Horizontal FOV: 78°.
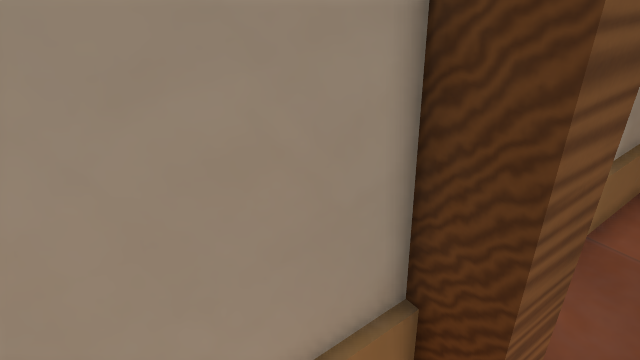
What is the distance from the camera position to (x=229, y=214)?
0.879 feet

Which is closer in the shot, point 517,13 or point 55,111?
point 55,111

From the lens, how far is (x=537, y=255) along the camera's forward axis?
11.92 inches

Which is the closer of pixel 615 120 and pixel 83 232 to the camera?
pixel 83 232

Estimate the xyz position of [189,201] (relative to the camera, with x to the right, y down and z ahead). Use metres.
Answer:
(-0.081, 0.013, 0.247)

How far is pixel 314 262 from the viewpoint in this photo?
0.338m

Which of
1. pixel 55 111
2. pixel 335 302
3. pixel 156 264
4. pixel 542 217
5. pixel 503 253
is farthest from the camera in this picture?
pixel 335 302

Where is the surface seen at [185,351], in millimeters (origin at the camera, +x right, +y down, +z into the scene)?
(-99, 126, 291)

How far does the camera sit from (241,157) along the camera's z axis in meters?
0.256

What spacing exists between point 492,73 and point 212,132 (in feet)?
0.642

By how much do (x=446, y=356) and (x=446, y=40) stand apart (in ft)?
1.068

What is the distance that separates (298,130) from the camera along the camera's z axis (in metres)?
0.275

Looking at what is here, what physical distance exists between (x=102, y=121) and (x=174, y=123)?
1.42 inches

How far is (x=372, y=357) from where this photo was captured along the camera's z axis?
420mm

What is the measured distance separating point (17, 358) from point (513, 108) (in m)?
0.341

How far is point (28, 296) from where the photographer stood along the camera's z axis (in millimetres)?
212

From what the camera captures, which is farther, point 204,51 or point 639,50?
point 639,50

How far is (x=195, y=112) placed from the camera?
22.7 cm

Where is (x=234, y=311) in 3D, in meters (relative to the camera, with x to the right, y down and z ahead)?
(-0.066, 0.101, 0.305)

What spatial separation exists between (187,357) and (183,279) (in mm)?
71

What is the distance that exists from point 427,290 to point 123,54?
35.4 centimetres

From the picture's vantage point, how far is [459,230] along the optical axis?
1.156 feet

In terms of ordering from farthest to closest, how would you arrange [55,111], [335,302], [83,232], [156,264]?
[335,302]
[156,264]
[83,232]
[55,111]
